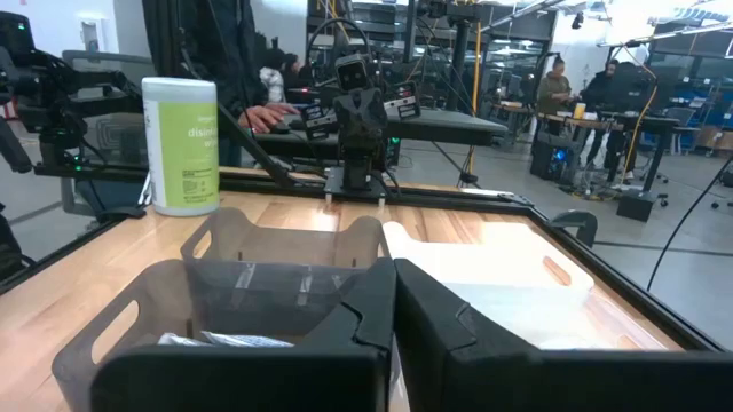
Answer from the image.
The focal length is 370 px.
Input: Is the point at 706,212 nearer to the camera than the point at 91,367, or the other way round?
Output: the point at 91,367
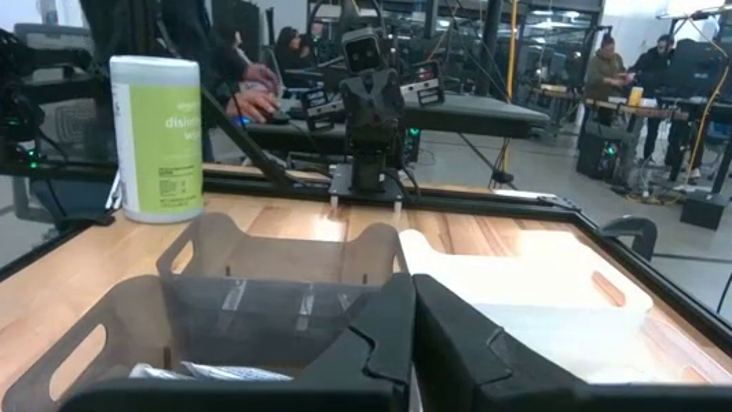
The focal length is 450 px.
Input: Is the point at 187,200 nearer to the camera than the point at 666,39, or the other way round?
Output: the point at 187,200
